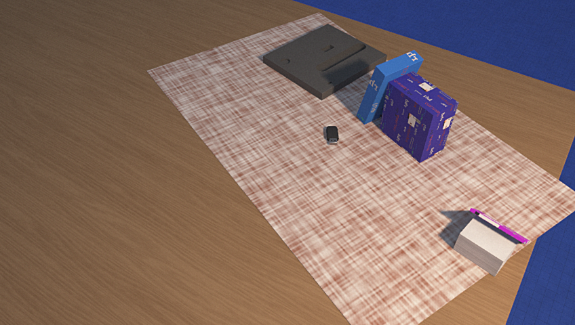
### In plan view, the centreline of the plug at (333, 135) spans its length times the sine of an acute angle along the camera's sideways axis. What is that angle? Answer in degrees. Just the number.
1

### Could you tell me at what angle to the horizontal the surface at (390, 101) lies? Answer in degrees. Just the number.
90

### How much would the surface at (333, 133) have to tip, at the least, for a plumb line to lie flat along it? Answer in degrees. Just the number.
88

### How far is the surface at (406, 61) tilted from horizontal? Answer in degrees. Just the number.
13

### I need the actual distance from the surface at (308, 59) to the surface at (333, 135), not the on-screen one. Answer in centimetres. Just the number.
21.9

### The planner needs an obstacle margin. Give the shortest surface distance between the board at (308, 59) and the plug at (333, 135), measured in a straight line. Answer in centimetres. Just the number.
8.3

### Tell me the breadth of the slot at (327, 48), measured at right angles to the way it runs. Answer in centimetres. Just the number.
1.4

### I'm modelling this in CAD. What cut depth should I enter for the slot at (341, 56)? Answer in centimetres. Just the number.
1.4

